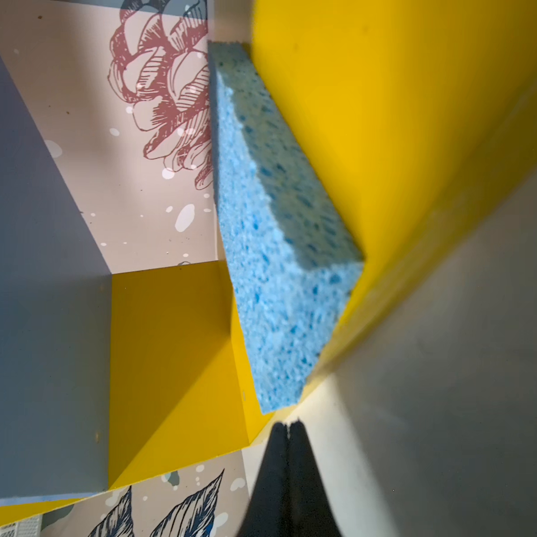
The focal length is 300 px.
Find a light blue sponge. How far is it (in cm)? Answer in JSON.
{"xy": [294, 256], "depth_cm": 5.6}
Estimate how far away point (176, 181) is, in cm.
47.1
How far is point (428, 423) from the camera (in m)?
0.07
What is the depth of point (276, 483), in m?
0.07
